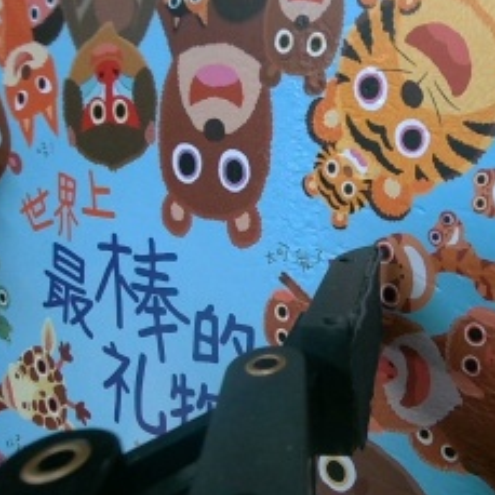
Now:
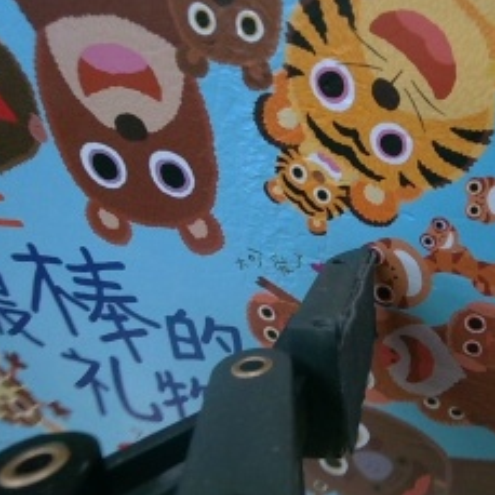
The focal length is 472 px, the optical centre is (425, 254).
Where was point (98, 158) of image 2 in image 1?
moved
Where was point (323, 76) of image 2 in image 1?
moved
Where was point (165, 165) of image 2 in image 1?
moved
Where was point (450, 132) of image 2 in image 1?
moved
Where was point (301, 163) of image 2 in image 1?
moved
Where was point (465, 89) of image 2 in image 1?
moved
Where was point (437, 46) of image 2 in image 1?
moved
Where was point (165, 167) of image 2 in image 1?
moved
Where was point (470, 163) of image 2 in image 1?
moved
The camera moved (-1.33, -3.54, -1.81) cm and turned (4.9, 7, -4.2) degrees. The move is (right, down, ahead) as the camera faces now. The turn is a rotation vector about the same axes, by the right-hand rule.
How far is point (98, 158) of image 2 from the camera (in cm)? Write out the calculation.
Match in image 1: it moved, so can't triangulate
Depth by eye: about 9.8 cm
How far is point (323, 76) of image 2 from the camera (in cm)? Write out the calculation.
Match in image 1: it moved, so can't triangulate
Depth by eye: about 8.2 cm
